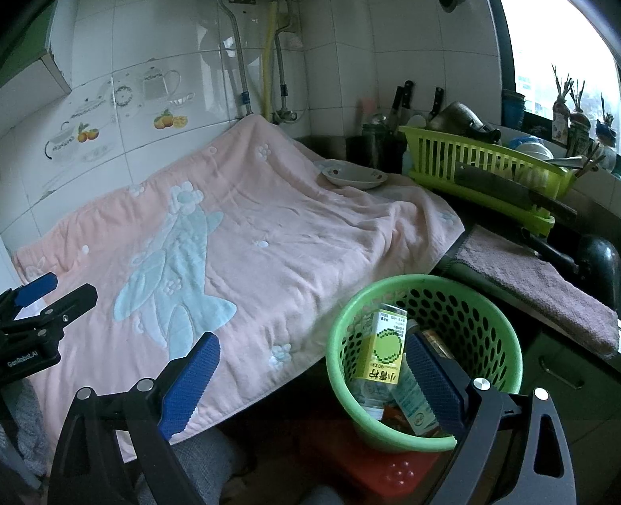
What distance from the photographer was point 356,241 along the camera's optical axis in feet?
1.309

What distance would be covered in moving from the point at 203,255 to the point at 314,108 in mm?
681

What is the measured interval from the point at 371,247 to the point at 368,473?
1.346 feet

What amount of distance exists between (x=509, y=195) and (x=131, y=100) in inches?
36.63

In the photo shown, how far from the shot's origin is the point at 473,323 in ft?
1.049

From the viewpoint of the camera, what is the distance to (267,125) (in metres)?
0.642

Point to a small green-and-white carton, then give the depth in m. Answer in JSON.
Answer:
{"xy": [415, 403], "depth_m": 0.254}

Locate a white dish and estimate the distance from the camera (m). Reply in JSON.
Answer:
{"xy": [355, 175], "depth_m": 0.687}

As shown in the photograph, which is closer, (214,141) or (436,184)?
(436,184)

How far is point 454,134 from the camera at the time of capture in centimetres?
44.8

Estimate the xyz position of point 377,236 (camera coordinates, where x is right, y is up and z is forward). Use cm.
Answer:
(10.8, 2.7, 38.9)

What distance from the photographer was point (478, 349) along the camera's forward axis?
12.02 inches

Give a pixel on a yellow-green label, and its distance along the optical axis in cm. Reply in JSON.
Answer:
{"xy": [385, 351], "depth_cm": 29.6}

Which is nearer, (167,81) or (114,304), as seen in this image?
(114,304)

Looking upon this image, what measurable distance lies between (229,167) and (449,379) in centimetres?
68.7

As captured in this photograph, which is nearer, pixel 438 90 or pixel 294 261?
pixel 294 261

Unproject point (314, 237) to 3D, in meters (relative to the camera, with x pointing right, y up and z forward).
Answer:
(0.006, 0.025, 0.423)

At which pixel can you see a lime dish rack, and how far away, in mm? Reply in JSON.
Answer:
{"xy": [483, 167], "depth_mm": 414}

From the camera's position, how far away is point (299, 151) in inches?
26.50

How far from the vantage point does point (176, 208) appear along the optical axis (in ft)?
1.897

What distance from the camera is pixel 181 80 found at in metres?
0.492

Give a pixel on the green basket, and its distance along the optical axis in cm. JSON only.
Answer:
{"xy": [507, 343], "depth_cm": 23.9}
